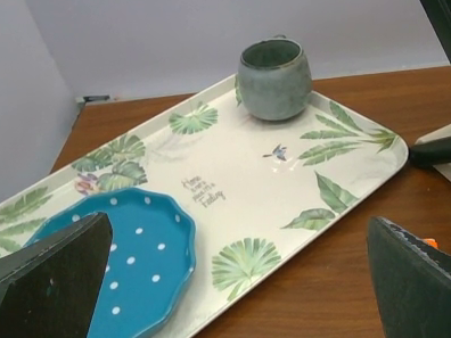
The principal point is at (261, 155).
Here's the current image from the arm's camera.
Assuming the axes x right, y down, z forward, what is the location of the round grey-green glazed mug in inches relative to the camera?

(0.7, -3.7, 21.1)

